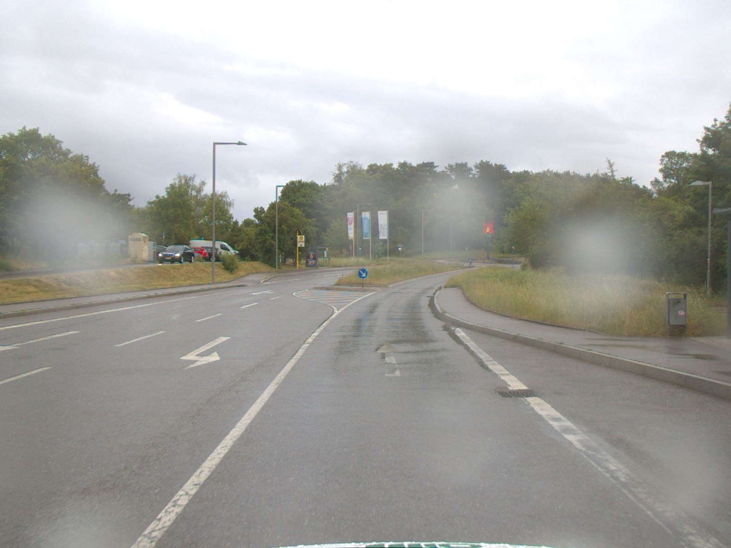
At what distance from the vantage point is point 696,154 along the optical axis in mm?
31663

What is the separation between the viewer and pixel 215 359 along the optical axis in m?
12.2

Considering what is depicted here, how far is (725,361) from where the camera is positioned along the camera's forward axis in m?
10.7

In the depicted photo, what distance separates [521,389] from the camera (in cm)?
986

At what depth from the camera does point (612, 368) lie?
37.0 ft

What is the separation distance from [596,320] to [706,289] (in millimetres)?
4145

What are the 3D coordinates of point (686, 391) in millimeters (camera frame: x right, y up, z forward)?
(4036, -1405, 9173)

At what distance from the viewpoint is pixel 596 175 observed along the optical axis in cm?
5057

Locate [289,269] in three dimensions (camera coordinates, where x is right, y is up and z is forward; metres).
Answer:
(-8.00, 0.45, 77.69)

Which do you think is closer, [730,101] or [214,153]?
[730,101]

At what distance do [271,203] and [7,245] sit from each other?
110ft

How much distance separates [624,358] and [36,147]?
194ft

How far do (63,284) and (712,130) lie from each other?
28.5 metres

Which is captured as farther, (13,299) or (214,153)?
(214,153)

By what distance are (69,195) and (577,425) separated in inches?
1795

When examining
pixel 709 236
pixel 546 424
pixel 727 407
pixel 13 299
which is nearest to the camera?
pixel 546 424

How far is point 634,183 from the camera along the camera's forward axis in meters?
49.1

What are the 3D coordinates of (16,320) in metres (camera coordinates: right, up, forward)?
(-8.67, -1.10, 18.56)

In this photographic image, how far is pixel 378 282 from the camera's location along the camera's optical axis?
1987 inches

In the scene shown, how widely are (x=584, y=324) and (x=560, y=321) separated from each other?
1146 millimetres

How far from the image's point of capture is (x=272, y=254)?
75.5 meters

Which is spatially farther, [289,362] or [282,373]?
[289,362]

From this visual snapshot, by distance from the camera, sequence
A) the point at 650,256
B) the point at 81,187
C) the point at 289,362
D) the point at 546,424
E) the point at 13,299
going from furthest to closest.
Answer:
1. the point at 81,187
2. the point at 650,256
3. the point at 13,299
4. the point at 289,362
5. the point at 546,424
